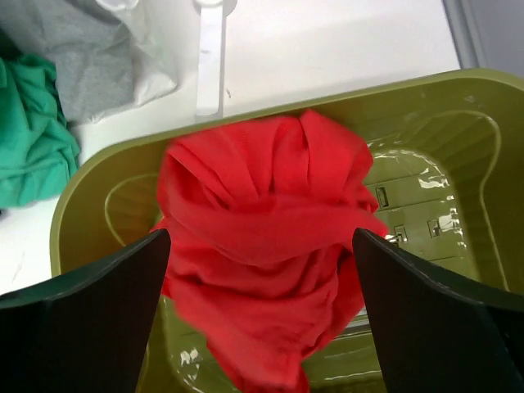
[request] How far forward is the grey garment at (74, 33), measured from the fingertips along where the gripper points?
A: 14.8cm
B: 24.3cm
[reply] B
[request] What left-right shift would put the TCP in line with the grey garment at (74, 33)?
A: left by 18.5cm
B: right by 18.5cm
[reply] A
